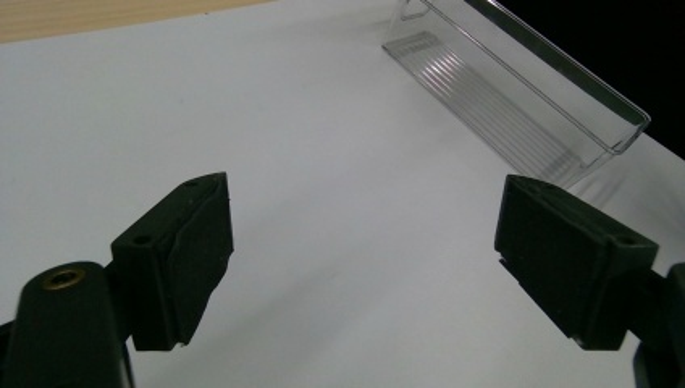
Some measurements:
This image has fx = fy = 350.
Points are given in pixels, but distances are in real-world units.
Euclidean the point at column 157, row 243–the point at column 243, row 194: 19.3 centimeters
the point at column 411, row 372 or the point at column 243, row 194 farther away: The point at column 243, row 194
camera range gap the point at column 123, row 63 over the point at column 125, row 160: 5.0 centimeters
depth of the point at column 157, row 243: 6.7 centimeters
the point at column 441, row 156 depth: 33.5 centimeters
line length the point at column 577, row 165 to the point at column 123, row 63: 45.9 centimeters
